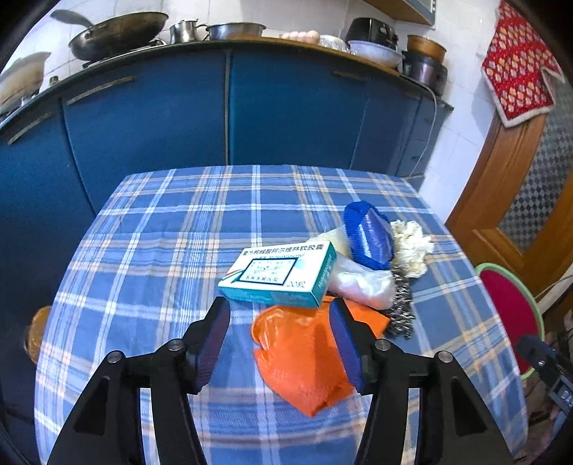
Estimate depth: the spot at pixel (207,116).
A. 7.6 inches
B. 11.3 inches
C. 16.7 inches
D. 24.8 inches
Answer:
C
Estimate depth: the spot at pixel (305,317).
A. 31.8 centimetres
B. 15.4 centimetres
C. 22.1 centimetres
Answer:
B
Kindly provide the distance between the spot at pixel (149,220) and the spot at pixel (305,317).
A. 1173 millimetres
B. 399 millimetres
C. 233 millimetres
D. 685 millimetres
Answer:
C
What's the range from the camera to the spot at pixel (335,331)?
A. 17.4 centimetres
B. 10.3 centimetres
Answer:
B
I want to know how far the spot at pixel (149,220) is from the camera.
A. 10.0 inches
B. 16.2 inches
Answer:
A
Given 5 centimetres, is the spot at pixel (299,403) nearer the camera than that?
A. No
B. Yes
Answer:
A
